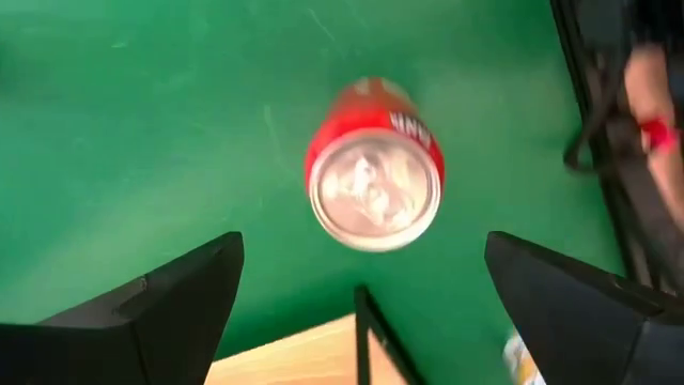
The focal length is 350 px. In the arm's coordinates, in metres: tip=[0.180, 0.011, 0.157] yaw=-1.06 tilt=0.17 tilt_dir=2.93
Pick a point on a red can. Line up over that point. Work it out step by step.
Red can: at (374, 166)
Where the gripper would land: (377, 187)
Error right in the picture ≈ -0.002 m
Error up in the picture ≈ 0.009 m
Picture right, in the arm's axes = (cos(yaw), sin(yaw)) = (cos(-1.06), sin(-1.06)) = (0.489, -0.872)
Picture up, in the arm's axes = (-sin(yaw), cos(yaw)) = (0.872, 0.489)
Move = error right × picture right + error up × picture up = -0.002 × (0.489, -0.872) + 0.009 × (0.872, 0.489) = (0.007, 0.006) m
Goal = tip + move = (0.180, 0.011) + (0.007, 0.006) = (0.187, 0.017) m
Distance to move = √(0.007² + 0.006²) = 0.009 m
Lined up before moving (within 0.02 m)? 0.009 < 0.02, so yes
